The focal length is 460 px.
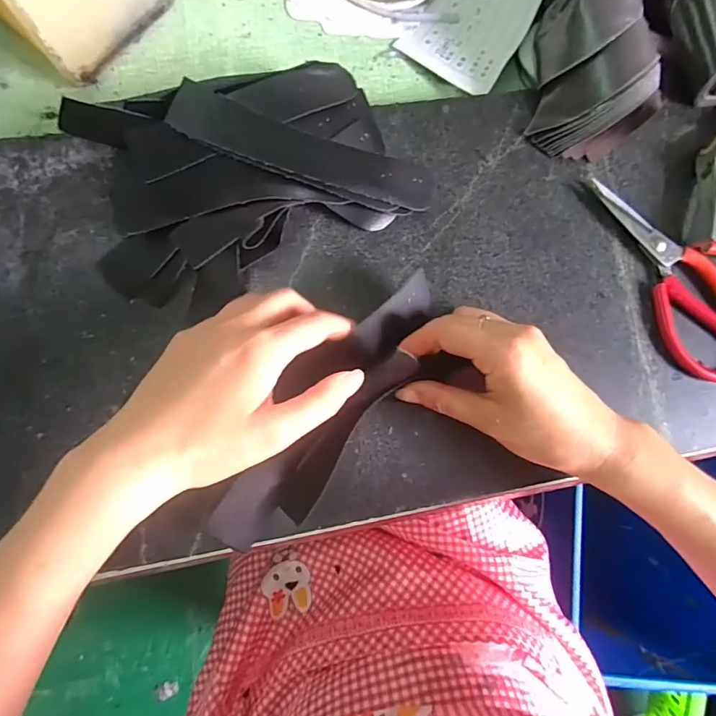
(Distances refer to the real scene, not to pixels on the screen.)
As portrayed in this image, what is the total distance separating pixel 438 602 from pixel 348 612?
72 mm

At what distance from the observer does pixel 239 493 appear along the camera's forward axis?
300mm

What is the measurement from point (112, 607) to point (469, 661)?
93.0cm

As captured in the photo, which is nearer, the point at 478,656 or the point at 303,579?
the point at 478,656

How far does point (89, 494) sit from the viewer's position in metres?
0.21

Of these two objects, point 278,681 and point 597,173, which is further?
point 278,681

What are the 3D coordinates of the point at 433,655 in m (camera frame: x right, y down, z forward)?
(0.055, 0.211, 0.347)

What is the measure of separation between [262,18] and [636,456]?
1.393 feet

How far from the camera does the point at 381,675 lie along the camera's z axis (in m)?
0.34

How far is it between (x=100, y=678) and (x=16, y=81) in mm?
1117

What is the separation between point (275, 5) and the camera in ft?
1.18

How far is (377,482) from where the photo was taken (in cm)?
32.1

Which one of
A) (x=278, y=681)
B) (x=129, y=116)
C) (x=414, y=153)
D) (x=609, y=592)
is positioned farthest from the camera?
(x=609, y=592)

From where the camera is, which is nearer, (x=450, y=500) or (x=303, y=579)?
(x=450, y=500)

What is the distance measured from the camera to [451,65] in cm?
36.0

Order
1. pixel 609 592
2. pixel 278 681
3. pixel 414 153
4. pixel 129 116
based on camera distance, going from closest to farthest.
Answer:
pixel 129 116 → pixel 414 153 → pixel 278 681 → pixel 609 592

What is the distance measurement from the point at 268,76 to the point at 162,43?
4.84 inches

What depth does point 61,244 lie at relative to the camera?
0.31m

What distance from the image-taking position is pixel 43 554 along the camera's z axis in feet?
0.67

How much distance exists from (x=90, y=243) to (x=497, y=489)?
328mm

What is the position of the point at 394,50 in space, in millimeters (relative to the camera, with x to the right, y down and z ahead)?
(32, -262, 366)

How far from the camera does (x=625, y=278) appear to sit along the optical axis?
13.46 inches

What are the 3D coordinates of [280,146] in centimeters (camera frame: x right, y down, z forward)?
(-5.2, -14.4, 29.7)
